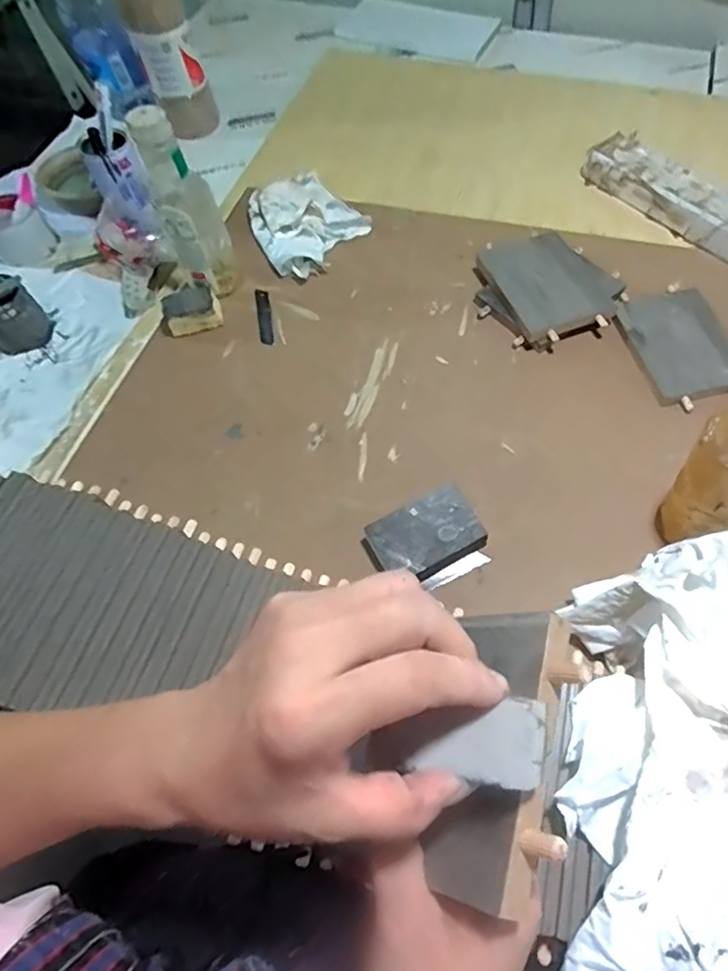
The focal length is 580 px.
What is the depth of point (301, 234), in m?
0.762
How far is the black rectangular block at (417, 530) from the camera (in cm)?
55.0
